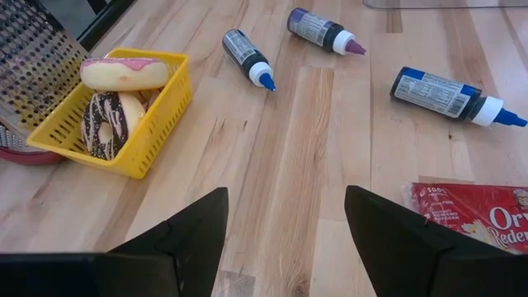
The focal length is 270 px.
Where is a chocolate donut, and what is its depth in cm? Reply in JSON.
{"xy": [114, 110], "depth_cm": 26.2}
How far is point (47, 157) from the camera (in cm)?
30.4
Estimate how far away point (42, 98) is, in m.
0.28
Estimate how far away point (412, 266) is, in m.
0.07
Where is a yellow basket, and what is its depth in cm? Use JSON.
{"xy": [55, 136], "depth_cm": 28.6}
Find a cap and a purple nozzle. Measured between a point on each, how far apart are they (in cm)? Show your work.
Cap: at (261, 71), depth ≈ 32.2 cm
Purple nozzle: at (352, 48), depth ≈ 33.7 cm
Difference across the image ≈ 12.1 cm
Depth difference = 33.7 - 32.2 = 1.5 cm
Total distance = sqrt(difference across the image^2 + depth difference^2) = sqrt(12.1^2 + 1.5^2) = 12.2 cm
